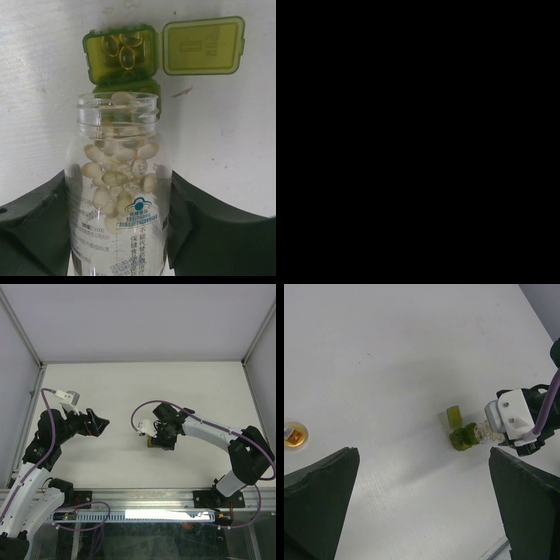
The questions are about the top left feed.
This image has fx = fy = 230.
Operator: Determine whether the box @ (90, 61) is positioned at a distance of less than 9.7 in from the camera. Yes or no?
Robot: Yes
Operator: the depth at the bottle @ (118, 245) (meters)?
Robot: 0.095
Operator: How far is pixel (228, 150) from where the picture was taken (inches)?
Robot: 7.8
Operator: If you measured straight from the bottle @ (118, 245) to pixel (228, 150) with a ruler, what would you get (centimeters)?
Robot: 13.9
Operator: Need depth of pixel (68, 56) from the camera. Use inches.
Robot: 5.6
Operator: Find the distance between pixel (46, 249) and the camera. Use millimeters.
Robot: 78
